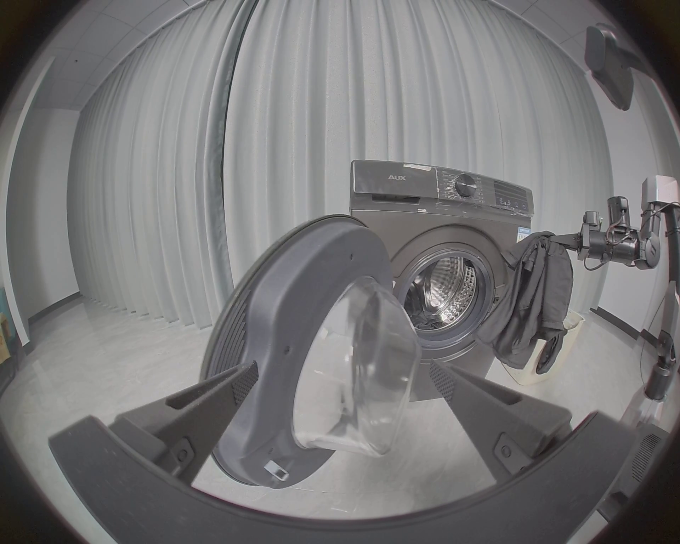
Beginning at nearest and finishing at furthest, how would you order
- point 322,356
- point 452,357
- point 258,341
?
point 258,341 < point 322,356 < point 452,357

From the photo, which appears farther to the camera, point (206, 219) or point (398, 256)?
point (206, 219)

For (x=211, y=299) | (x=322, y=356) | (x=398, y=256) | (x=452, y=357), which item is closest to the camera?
(x=322, y=356)

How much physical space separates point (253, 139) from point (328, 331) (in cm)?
99.5

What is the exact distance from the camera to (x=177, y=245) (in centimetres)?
90.6

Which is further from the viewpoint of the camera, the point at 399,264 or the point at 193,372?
the point at 193,372

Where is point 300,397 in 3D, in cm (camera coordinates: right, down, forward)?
(-4.2, 13.6, 17.2)

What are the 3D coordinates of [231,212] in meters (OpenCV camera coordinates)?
(-0.557, -0.297, 0.834)

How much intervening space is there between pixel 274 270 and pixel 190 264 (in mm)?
1170

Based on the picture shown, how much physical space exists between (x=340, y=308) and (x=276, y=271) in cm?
9.2

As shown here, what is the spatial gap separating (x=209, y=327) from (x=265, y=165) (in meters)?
1.084

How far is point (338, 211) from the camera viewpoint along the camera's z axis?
2.888 ft

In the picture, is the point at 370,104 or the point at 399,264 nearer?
the point at 399,264

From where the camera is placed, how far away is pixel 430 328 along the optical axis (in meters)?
0.614

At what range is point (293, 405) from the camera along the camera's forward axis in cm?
16.2

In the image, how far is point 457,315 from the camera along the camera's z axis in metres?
0.609

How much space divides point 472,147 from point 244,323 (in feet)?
3.900

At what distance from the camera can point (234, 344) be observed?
0.398ft

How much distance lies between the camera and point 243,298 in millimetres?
127

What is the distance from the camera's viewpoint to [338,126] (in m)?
0.745

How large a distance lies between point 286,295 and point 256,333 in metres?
0.038

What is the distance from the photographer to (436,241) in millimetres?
453

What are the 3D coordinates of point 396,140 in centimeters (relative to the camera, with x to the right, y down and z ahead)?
(27.8, -64.0, 76.3)
